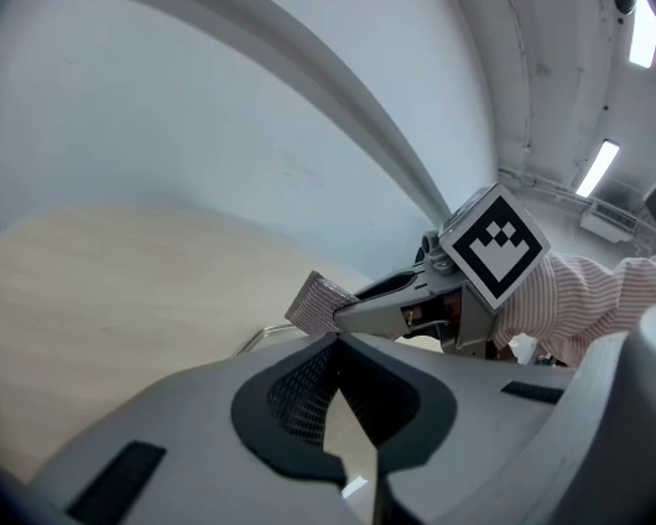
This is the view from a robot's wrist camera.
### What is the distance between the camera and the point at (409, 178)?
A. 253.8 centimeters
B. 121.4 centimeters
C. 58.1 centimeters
B.

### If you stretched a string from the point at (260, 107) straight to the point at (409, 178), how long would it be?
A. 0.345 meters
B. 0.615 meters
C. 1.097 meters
C.

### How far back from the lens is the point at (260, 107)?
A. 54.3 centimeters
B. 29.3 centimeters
A.

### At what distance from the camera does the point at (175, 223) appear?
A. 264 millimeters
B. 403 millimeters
B.

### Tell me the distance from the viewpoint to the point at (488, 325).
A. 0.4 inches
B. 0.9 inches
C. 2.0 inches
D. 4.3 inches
D.

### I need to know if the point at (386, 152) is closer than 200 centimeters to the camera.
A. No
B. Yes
B.

